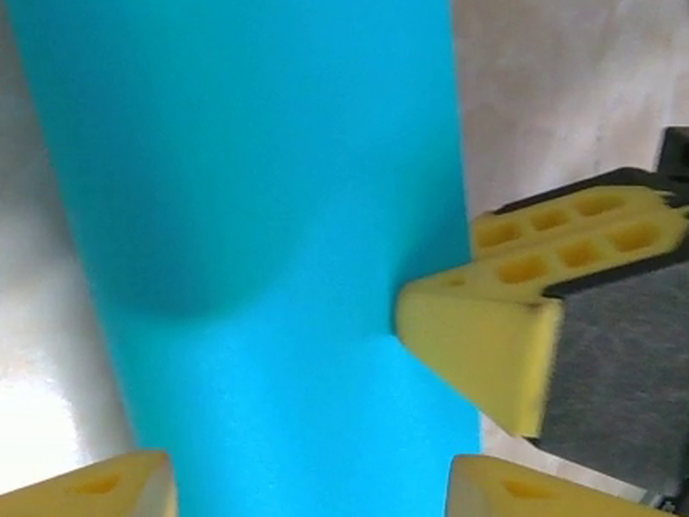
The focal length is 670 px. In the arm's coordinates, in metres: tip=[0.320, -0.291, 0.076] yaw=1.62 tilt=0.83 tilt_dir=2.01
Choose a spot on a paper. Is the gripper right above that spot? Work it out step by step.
Paper: pixel (227, 5)
Going straight down, the gripper lands at: (136, 392)
Offset right in the image ≈ 0.008 m
Offset up in the image ≈ 0.068 m
Image right, in the arm's axes = (cos(yaw), sin(yaw)) = (cos(1.62), sin(1.62)) = (-0.049, 0.999)
Image up, in the arm's axes = (-sin(yaw), cos(yaw)) = (-0.999, -0.049)
Move = offset right * image right + offset up * image up = 0.008 * (-0.049, 0.999) + 0.068 * (-0.999, -0.049) = (-0.068, 0.005) m
Target = tip + move = (0.320, -0.291) + (-0.068, 0.005) = (0.252, -0.286) m
Length of the move = sqrt((-0.068)^2 + 0.005^2) = 0.068 m
Lined up (within 0.02 m)? 0.068 >= 0.02, so no
